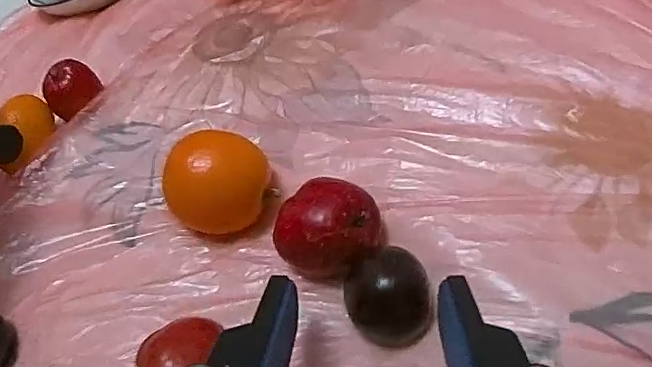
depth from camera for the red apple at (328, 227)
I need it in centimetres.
About 13.9 cm

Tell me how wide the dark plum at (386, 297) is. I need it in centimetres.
About 2.6 cm

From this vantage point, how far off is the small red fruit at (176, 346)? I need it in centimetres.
About 11.5 cm

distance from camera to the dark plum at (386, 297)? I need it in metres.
About 0.126 m

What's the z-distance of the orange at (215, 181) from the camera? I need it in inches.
About 6.1 in

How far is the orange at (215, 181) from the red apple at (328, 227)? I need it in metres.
About 0.045 m

